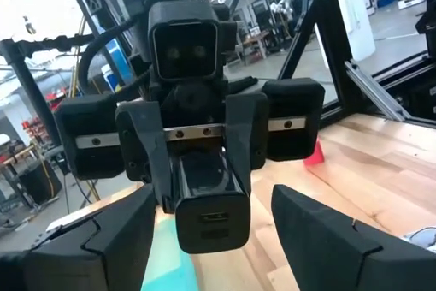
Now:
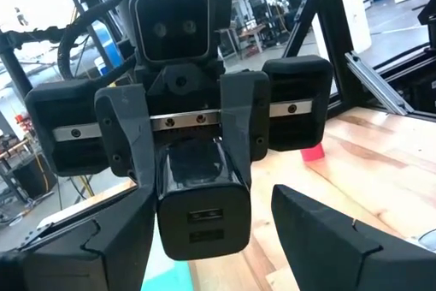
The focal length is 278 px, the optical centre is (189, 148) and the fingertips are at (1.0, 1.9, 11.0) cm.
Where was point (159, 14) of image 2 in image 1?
[173, 40]
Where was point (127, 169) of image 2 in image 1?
[140, 175]
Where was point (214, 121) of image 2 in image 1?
[218, 134]
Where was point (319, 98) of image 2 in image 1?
[312, 115]
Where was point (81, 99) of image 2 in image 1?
[102, 113]
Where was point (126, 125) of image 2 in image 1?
[143, 137]
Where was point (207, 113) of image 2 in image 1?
[212, 127]
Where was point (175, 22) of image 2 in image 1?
[187, 47]
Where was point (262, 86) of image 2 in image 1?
[262, 106]
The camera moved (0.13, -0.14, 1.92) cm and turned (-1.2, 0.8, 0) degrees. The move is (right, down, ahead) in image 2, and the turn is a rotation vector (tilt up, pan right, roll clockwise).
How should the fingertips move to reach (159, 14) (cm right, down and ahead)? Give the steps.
Same point in image 1: (173, 40)
Lens distortion: too large to triangulate
Depth: about 16.4 cm
Right of the camera = (x - centre x) * depth / focal length = (159 - 189) * 16.4 / 278 = -1.8 cm
Down from the camera = (y - centre y) * depth / focal length = (14 - 148) * 16.4 / 278 = -7.9 cm
From the fingertips = (right, down, depth) - fingertips = (-1.8, -7.9, 16.4) - (1.0, 1.9, 11.0) = (-2.8, -9.8, 5.4) cm
If I closed now, would that point be between the fingertips? no
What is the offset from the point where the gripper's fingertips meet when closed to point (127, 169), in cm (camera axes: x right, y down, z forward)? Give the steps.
Same point in image 1: (140, 175)
Lens distortion: small
With the camera's turn undone = (140, 175) rotated by (1.2, -0.8, 0) degrees = (136, 169)
Parallax in x = 136 - 127 = 9 px, too small to triangulate
Depth: about 17.3 cm
Right of the camera = (x - centre x) * depth / focal length = (127 - 189) * 17.3 / 278 = -3.9 cm
Down from the camera = (y - centre y) * depth / focal length = (169 - 148) * 17.3 / 278 = 1.3 cm
From the fingertips = (right, down, depth) - fingertips = (-3.9, 1.3, 17.3) - (1.0, 1.9, 11.0) = (-4.9, -0.6, 6.3) cm
If I closed now, would that point be between the fingertips? no
